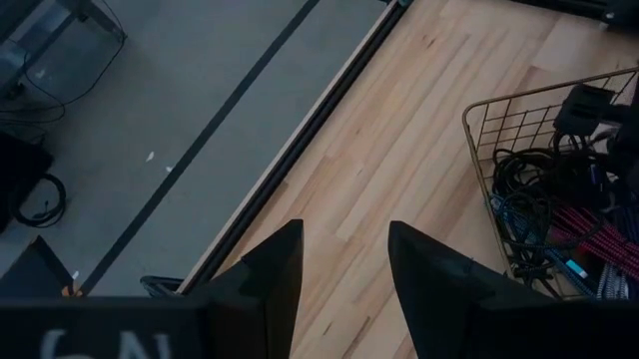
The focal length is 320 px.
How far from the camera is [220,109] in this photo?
180.9cm

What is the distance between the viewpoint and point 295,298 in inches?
3.56

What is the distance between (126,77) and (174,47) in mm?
377

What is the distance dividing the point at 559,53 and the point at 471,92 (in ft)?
0.48

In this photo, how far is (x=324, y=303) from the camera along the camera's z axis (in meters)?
0.47

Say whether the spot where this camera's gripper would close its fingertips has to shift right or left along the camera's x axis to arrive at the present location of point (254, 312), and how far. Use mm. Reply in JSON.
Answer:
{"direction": "left", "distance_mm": 21}

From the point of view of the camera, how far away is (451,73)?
1.809 ft

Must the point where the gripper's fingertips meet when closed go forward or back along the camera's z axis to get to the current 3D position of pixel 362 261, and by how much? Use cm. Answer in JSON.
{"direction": "forward", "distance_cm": 36.9}

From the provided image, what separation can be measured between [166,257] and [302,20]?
1.51 meters

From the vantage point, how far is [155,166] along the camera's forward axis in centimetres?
177.8

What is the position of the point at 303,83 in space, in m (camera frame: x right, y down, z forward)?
(-0.099, -0.532, 1.728)

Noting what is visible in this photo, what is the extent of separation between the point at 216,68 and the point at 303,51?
1.805 ft

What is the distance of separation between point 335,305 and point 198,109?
5.507 feet

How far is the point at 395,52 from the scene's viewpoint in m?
0.60

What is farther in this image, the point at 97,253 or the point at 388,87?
the point at 97,253

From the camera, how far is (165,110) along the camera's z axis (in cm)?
191.9

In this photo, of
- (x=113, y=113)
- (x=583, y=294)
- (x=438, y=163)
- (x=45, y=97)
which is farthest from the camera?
(x=45, y=97)

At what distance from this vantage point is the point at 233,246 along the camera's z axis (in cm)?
54.0

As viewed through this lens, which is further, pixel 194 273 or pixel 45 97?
pixel 45 97

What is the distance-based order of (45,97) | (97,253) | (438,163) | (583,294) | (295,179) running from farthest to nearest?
(45,97) > (97,253) > (295,179) > (438,163) > (583,294)

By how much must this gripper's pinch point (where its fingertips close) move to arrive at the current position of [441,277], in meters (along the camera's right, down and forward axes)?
(0.016, 0.002, -0.039)

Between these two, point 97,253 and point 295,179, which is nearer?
point 295,179

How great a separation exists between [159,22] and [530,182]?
258.3 centimetres

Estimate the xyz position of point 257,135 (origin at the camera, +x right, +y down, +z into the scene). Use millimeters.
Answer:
(-334, -246, 1673)

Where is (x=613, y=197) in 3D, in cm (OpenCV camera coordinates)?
(33.8, 1.8, 37.0)

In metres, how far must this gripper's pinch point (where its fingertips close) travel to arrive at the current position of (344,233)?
0.40

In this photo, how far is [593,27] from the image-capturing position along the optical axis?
1.682 feet
